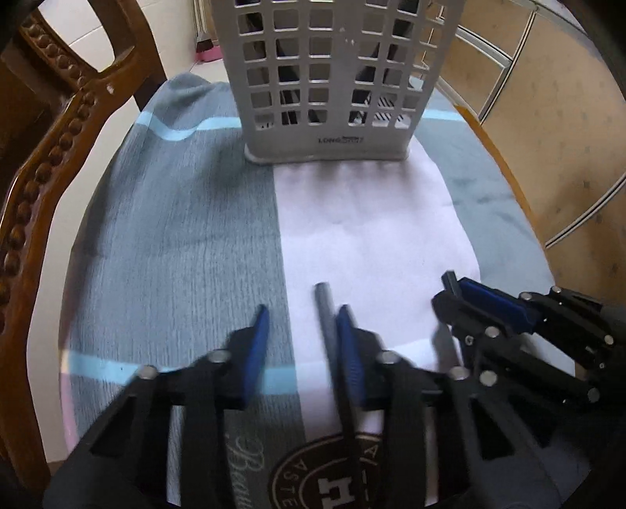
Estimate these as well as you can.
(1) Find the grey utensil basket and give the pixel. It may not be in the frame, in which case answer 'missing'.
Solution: (333, 78)
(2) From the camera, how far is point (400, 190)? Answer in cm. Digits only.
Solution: 16.0
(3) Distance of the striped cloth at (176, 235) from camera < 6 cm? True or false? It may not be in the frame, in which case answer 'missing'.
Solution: false
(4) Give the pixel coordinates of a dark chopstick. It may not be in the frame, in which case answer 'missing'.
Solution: (327, 309)
